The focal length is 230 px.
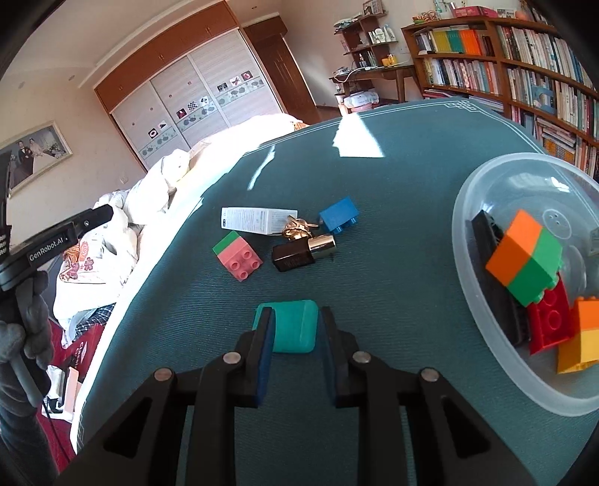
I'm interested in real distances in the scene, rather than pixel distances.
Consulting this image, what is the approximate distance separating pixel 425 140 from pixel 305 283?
0.277 meters

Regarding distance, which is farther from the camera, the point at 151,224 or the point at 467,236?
the point at 151,224

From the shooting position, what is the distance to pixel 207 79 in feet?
7.662

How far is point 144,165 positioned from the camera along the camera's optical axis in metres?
2.832

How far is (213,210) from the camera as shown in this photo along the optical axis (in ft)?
1.233

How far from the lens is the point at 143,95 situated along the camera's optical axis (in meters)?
2.177

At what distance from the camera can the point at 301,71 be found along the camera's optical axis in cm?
377.1

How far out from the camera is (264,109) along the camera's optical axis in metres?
2.814

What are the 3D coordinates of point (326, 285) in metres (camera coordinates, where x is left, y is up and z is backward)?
(-0.025, -0.024, -0.181)

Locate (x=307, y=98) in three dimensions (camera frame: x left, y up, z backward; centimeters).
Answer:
(-28.9, 338.8, -412.5)

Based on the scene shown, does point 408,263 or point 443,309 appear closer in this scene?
point 443,309

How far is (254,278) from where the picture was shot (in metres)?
0.218

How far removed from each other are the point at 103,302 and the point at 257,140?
1070 millimetres

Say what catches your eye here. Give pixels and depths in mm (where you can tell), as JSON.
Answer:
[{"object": "clear plastic bowl", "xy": [485, 316]}, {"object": "blue brick", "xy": [338, 215], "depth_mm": 192}, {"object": "gold trinket", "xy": [297, 227], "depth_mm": 211}, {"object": "white box", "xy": [254, 221], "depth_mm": 218}, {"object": "teal case", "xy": [295, 330], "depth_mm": 151}, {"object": "dark perfume bottle", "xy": [301, 252], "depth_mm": 196}]

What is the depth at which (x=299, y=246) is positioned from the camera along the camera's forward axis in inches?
7.90

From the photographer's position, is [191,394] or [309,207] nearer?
[191,394]

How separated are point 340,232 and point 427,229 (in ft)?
0.265

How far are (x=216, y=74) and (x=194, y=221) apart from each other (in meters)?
3.262
